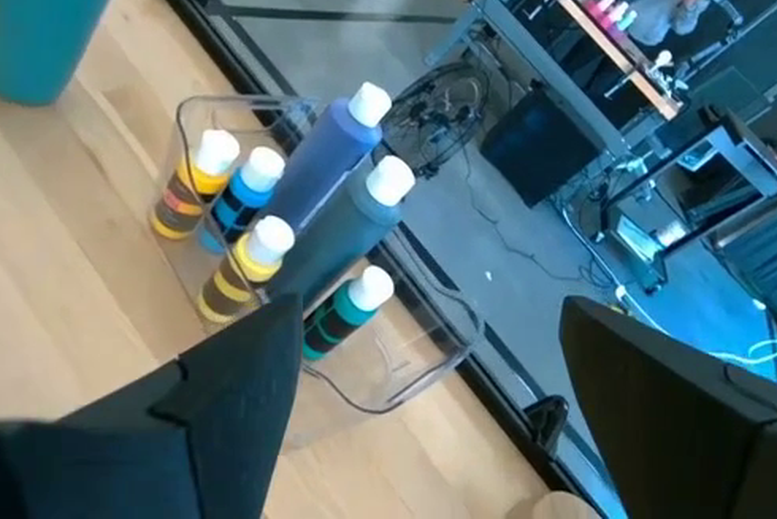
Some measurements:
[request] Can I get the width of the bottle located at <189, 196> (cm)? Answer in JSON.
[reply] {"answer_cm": 3.1}
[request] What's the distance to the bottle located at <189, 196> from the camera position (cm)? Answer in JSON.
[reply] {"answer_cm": 37.1}
